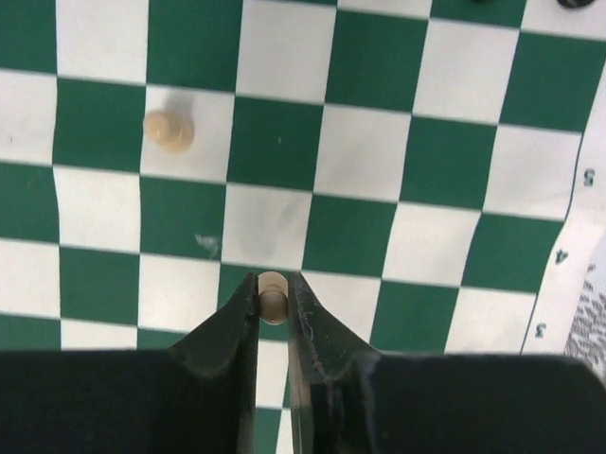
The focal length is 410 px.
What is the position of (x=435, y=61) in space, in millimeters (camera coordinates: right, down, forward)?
(53, -67, 170)

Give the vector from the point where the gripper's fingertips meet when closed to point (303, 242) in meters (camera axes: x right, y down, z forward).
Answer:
(0.010, -0.013, 0.035)

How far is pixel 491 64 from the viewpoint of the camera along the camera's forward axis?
17.1 centimetres

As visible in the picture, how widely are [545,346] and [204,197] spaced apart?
17.7 centimetres

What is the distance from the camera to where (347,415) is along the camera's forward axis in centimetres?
4.8

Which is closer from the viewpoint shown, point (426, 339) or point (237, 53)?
point (237, 53)

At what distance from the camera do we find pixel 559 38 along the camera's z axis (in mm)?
170

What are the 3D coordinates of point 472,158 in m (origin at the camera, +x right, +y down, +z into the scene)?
(0.072, -0.029, 0.179)

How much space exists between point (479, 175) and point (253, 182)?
9.8 cm

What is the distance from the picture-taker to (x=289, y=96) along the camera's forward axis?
0.17 m

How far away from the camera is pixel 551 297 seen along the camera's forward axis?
19.7 centimetres

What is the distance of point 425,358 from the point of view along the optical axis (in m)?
0.03

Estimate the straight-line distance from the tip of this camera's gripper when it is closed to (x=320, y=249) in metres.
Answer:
0.04

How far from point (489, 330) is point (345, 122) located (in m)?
0.12

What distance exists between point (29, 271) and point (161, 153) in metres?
0.09

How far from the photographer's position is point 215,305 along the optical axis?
189 millimetres

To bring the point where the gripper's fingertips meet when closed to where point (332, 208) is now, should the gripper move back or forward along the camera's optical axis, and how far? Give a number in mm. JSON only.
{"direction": "forward", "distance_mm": 32}

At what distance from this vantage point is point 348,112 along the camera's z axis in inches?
6.77

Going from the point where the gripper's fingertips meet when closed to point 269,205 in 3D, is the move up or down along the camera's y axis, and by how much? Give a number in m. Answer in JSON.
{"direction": "up", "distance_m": 0.029}

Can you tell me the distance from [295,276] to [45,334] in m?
0.14

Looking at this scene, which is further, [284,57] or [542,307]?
[542,307]

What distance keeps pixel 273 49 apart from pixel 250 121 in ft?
0.10

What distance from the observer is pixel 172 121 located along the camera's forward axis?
15.2 centimetres

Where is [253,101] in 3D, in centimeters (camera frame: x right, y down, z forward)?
(-2.1, -5.2, 16.9)
